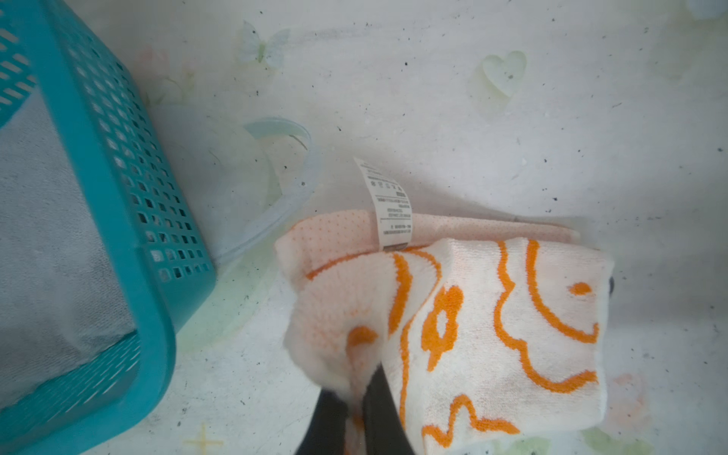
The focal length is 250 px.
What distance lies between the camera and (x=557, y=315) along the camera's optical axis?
178 millimetres

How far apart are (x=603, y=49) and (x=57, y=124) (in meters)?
0.34

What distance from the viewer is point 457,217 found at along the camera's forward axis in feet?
0.65

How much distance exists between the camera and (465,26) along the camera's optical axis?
20.2cm

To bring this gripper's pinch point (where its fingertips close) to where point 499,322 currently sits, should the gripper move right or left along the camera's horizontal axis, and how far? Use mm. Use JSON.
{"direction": "right", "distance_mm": 103}

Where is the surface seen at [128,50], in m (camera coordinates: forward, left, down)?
(0.216, 0.192, -0.133)

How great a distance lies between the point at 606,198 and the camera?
0.642 feet

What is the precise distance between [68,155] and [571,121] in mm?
306

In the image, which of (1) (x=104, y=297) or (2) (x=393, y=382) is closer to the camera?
(2) (x=393, y=382)

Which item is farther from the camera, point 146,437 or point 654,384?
point 146,437

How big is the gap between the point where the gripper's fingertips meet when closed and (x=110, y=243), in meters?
0.11

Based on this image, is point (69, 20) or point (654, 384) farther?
point (654, 384)

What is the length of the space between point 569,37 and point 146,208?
1.039 feet

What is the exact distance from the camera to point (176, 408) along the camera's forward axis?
0.21 m

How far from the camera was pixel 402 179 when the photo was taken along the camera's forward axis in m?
0.20

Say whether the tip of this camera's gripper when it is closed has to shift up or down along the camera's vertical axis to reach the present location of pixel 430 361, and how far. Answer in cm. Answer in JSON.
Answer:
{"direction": "down", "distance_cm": 3.7}

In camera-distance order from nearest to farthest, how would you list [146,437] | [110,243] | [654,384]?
[110,243] → [654,384] → [146,437]

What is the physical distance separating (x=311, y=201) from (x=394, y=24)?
0.487 feet

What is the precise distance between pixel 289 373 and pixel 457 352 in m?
0.13

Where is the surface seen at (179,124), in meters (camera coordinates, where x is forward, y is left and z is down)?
(0.214, 0.147, -0.074)

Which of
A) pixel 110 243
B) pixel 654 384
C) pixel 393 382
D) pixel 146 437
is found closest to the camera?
pixel 110 243

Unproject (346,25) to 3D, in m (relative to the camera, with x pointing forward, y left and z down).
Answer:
(0.207, 0.007, -0.146)

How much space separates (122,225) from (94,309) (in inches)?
5.77

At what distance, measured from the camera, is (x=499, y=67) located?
0.20 m

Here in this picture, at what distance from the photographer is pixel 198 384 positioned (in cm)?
21.3

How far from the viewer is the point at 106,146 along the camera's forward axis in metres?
0.11

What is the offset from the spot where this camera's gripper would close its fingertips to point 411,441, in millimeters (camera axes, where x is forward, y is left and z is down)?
(70, -37, 83)
